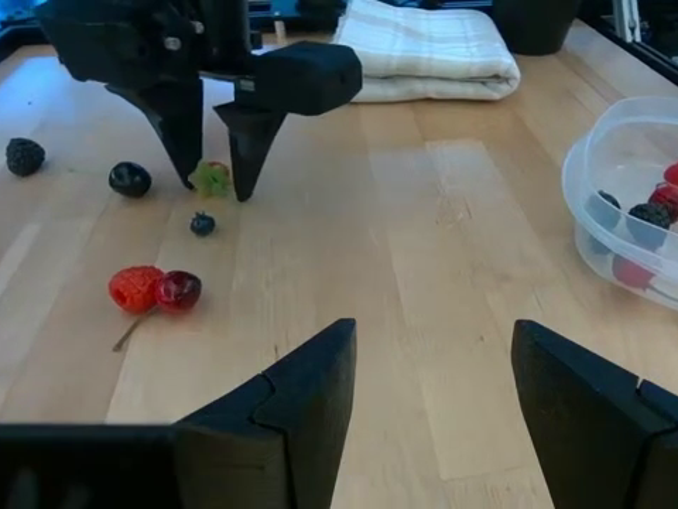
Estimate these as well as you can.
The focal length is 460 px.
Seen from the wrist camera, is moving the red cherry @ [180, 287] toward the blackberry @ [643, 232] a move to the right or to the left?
right
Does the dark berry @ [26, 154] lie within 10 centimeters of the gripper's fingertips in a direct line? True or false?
false
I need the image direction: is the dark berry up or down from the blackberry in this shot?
up
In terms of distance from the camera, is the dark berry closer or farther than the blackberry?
farther
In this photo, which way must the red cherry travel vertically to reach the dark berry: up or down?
up
